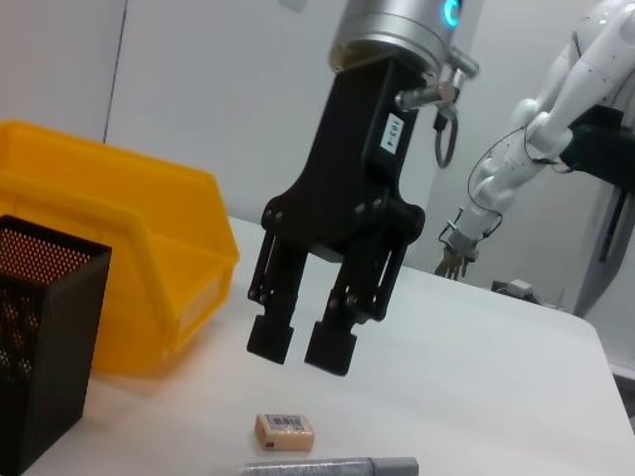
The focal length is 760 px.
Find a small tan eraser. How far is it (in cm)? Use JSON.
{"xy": [281, 432], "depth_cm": 46.7}
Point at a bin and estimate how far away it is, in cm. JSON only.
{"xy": [152, 209], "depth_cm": 60.6}
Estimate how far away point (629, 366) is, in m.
2.01
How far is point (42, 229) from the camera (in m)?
0.45
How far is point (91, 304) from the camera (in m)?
0.42
